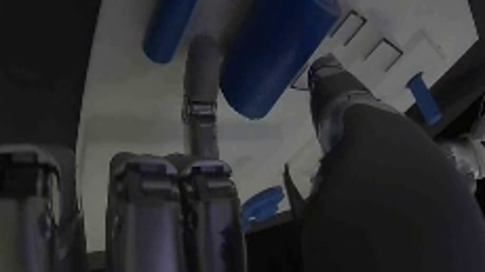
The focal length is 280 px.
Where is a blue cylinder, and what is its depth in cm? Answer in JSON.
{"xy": [294, 11], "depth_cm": 10.3}
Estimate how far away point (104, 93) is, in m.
0.130
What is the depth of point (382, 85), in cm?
24.3
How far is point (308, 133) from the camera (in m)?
0.275
